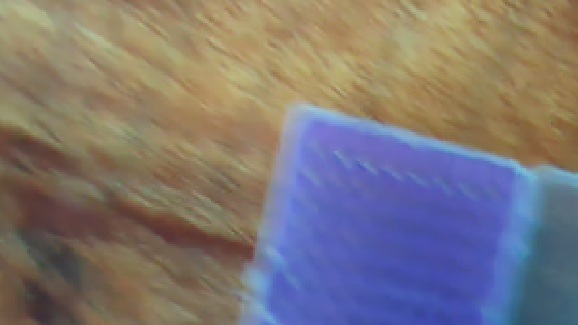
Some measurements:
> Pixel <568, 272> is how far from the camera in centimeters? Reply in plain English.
I'd say 35.1cm.
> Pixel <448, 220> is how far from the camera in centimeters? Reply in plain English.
I'd say 31.6cm.
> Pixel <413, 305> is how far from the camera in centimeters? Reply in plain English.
I'd say 31.7cm.
